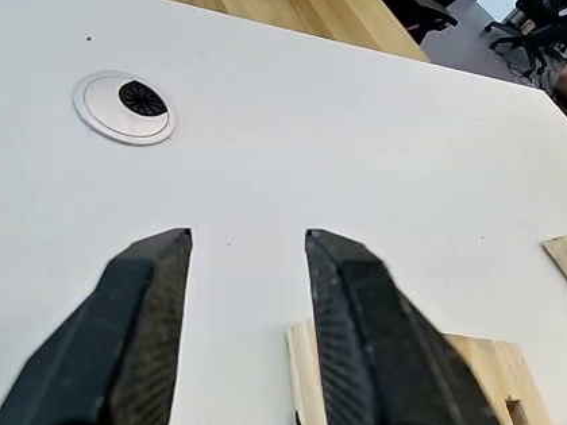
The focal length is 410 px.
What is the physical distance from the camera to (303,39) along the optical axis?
401mm

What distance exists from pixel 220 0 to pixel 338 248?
0.394 metres

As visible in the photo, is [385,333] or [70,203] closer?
[385,333]

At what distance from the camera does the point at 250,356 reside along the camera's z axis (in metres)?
0.190

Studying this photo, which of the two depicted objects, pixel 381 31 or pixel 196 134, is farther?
pixel 381 31

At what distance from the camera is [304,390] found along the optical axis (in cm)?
18.5

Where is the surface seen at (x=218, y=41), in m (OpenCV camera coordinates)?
(-0.054, -0.140, 0.326)

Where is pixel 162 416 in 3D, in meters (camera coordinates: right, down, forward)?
(-0.022, 0.037, 0.073)

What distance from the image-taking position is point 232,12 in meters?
0.398

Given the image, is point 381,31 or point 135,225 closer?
point 135,225

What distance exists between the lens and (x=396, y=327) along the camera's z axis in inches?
2.56

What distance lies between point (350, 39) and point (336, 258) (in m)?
0.472

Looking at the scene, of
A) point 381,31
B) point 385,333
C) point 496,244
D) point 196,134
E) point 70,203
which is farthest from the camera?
point 381,31

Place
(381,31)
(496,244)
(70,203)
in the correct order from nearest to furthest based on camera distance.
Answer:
(70,203)
(496,244)
(381,31)

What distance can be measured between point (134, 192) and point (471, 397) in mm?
186

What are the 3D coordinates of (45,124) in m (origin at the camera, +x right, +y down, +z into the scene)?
(-0.126, -0.046, 0.203)

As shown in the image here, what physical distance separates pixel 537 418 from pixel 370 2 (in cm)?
56.1

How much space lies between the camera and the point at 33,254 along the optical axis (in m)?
0.166

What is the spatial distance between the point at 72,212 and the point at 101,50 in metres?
0.127

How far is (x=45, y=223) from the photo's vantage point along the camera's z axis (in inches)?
6.94

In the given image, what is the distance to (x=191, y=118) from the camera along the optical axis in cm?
26.0

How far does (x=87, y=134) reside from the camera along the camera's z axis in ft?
0.700

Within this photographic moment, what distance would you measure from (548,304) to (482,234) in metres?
0.069
